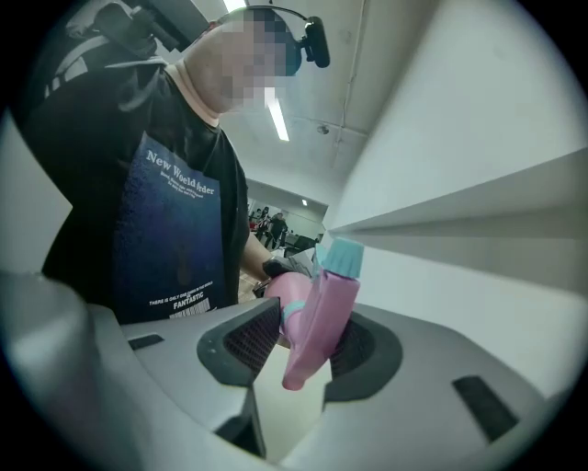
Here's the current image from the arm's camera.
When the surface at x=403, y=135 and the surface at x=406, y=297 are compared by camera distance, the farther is the surface at x=403, y=135.
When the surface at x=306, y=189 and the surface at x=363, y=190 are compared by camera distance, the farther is the surface at x=306, y=189.
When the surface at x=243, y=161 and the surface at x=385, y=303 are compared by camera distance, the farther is the surface at x=243, y=161.
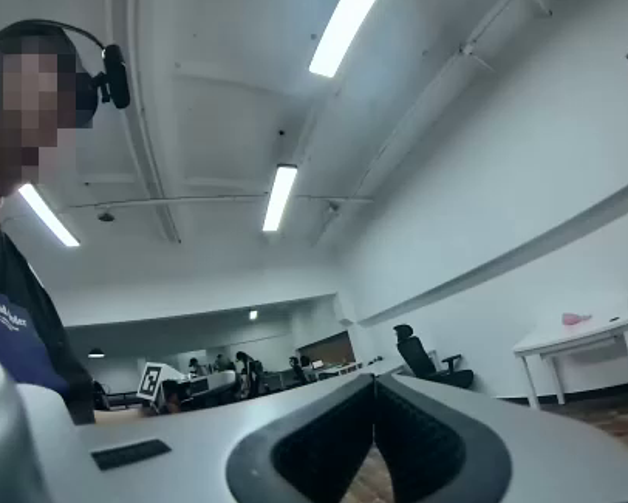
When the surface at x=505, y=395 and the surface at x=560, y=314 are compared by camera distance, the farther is the surface at x=505, y=395.
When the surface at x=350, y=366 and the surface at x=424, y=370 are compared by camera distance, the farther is the surface at x=350, y=366.
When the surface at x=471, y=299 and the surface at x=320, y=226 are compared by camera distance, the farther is the surface at x=320, y=226.
